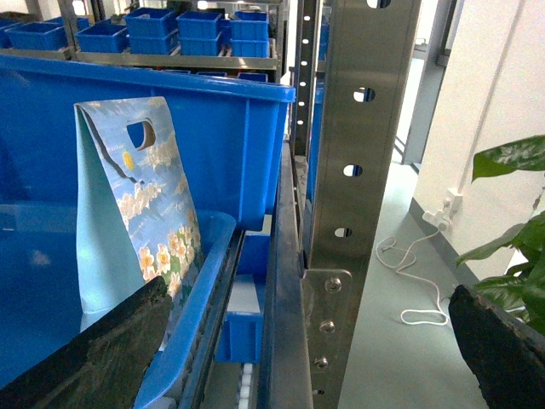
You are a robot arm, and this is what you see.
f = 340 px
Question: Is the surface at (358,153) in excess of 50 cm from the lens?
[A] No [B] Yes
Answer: [A]

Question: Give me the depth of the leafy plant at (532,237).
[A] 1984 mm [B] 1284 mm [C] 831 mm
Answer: [C]

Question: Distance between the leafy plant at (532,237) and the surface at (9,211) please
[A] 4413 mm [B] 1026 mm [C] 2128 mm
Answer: [B]

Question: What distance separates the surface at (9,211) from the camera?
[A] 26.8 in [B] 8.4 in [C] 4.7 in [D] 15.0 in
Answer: [D]

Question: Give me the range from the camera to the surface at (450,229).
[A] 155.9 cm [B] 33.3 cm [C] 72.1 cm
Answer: [A]

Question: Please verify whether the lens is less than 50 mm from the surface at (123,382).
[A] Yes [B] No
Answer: [B]

